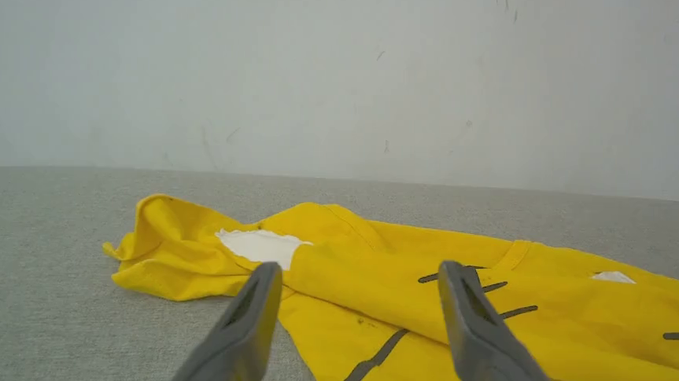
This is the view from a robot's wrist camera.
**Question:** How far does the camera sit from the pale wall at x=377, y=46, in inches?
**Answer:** 21.1 in.

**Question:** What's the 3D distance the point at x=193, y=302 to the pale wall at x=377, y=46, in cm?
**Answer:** Best guess: 42.0 cm.

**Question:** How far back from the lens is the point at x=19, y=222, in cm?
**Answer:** I'd estimate 31.7 cm.

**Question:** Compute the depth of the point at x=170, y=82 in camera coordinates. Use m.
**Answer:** Looks like 0.539 m.

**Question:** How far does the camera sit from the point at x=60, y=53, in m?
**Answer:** Around 0.511 m.

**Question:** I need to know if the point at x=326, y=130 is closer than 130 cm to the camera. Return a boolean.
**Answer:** true

